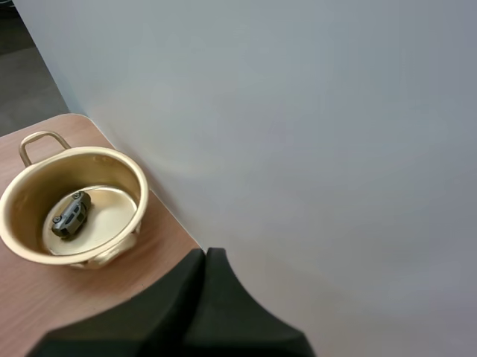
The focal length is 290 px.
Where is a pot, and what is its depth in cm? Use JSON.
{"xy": [37, 196], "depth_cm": 36.9}
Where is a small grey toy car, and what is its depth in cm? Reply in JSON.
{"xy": [67, 223], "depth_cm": 36.2}
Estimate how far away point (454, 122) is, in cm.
8.5
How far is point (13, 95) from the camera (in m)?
1.420
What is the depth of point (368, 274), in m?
0.154
